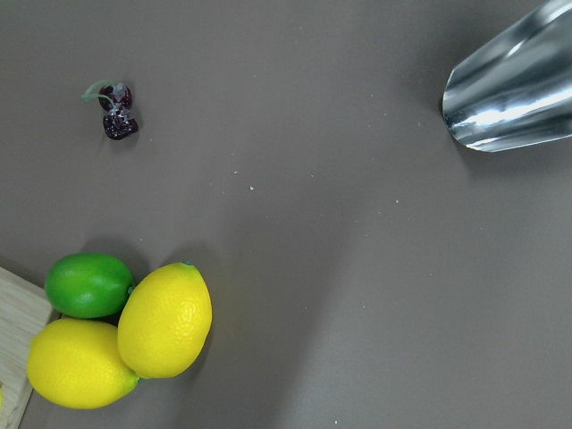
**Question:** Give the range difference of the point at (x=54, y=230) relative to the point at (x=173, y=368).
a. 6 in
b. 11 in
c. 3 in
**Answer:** c. 3 in

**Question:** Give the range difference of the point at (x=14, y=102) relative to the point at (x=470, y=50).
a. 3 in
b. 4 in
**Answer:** a. 3 in

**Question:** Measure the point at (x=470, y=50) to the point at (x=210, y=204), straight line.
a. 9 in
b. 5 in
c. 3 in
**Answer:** a. 9 in

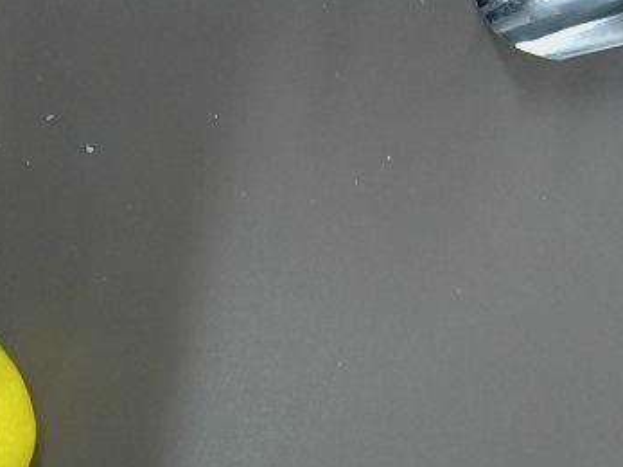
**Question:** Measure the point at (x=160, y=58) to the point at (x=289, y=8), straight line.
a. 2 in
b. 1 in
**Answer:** a. 2 in

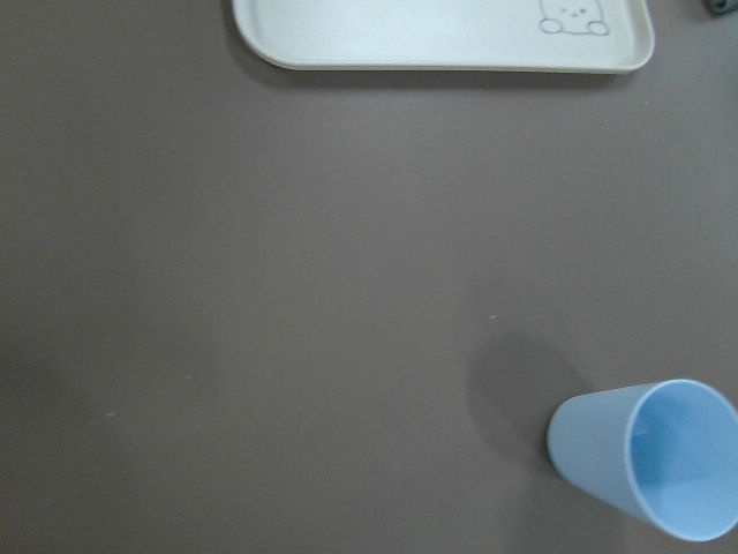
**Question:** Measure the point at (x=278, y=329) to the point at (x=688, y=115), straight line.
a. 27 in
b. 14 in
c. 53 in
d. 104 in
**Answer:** b. 14 in

